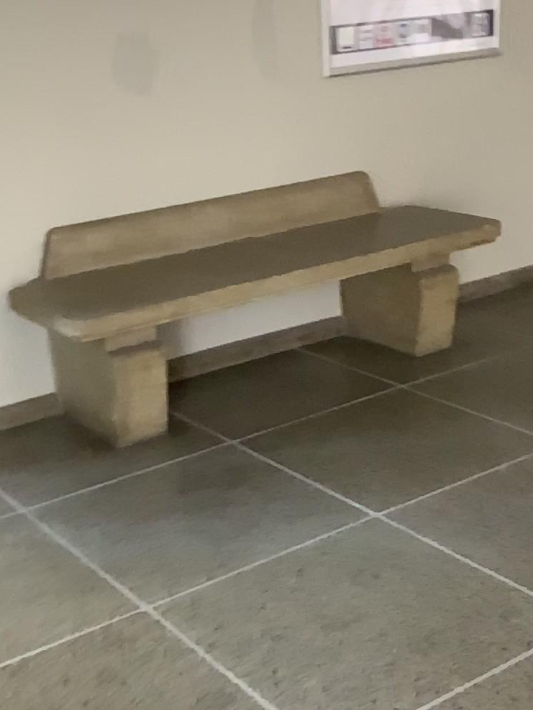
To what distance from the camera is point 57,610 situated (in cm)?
260

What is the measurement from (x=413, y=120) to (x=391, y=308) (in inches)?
32.5

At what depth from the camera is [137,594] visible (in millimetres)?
2654

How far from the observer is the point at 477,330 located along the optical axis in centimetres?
440

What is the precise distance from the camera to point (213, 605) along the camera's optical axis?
2591mm

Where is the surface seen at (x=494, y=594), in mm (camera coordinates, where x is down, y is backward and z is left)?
(535, -2569, -508)

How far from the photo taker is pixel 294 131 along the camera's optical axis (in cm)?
419

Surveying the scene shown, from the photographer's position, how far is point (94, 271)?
364 cm

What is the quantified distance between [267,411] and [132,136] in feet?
3.32

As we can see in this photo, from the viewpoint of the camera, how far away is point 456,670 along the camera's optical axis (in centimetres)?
230

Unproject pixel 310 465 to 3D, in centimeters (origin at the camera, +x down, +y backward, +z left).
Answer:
(32, -332, -13)

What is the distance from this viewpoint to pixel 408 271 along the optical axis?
4.06 meters

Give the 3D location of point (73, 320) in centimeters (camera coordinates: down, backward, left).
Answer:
(-11, -344, 58)

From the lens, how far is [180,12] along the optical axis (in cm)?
382
